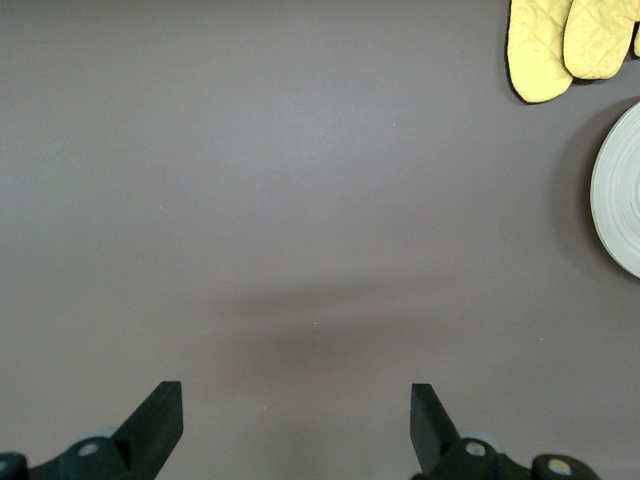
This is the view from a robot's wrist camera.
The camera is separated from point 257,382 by 0.62 m.
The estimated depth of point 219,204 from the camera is 0.59 m.
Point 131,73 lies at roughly 0.56 m from the camera.
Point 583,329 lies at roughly 0.61 m from the camera.
